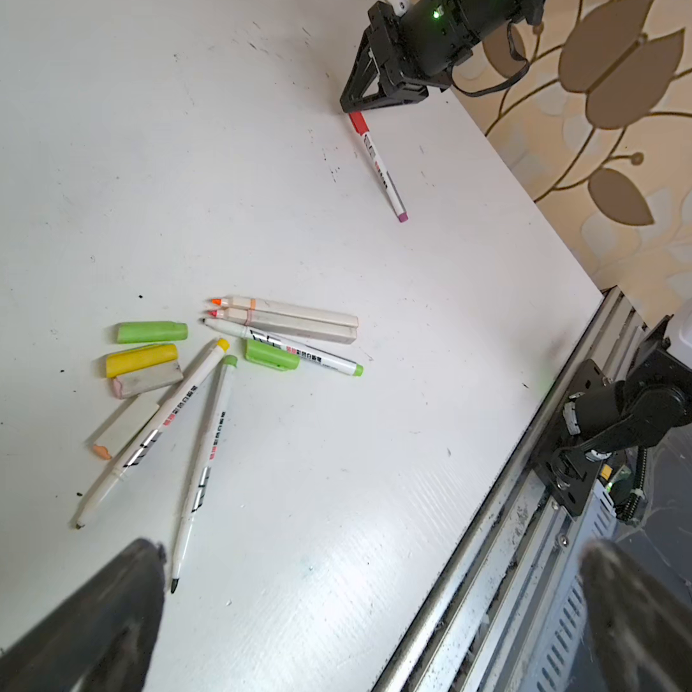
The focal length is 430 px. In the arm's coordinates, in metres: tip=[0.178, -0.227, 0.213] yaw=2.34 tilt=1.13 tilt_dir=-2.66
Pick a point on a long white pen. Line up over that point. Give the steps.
Long white pen: pixel (174, 403)
Where the gripper would land: (184, 602)
Offset right in the image ≈ -0.031 m
Offset up in the image ≈ 0.101 m
Image right, in the arm's axes = (cos(yaw), sin(yaw)) = (cos(2.34), sin(2.34)) = (-0.696, 0.718)
Image up, in the arm's axes = (-sin(yaw), cos(yaw)) = (-0.718, -0.696)
Move = offset right · image right + offset up · image up = -0.031 · (-0.696, 0.718) + 0.101 · (-0.718, -0.696) = (-0.051, -0.093) m
Goal = tip + move = (0.178, -0.227) + (-0.051, -0.093) = (0.127, -0.320) m
Length of the move = √((-0.051)² + (-0.093)²) = 0.106 m
Lined up already (within 0.02 m)? 0.106 ≥ 0.02, so no
